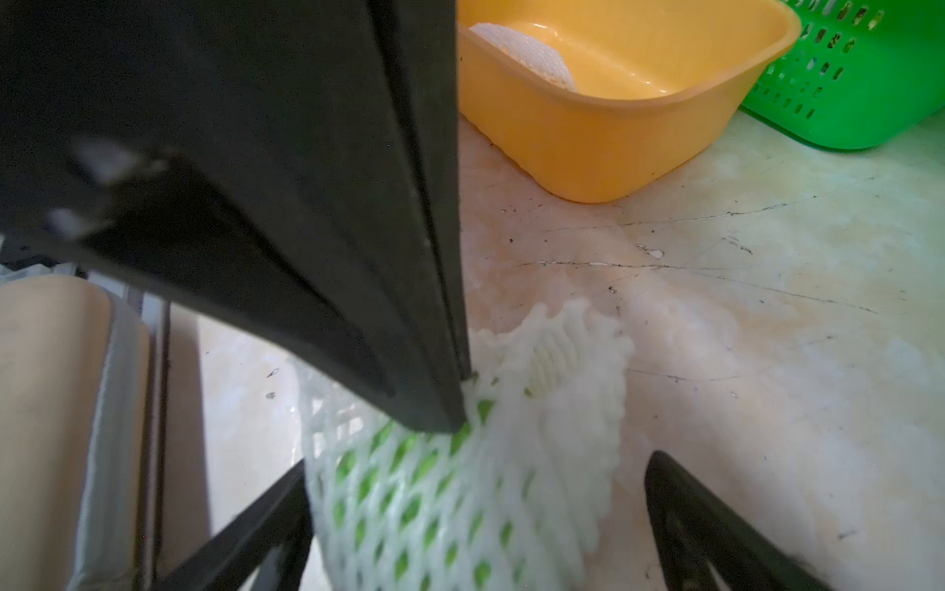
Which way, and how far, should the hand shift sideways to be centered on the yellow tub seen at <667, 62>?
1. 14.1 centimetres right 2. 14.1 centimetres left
1
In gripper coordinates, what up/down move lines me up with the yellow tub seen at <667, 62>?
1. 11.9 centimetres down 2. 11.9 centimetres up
2
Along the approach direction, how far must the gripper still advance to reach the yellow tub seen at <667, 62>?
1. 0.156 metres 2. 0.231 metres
2
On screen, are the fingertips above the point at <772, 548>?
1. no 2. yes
2
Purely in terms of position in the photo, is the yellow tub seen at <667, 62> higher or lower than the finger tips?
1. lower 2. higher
2
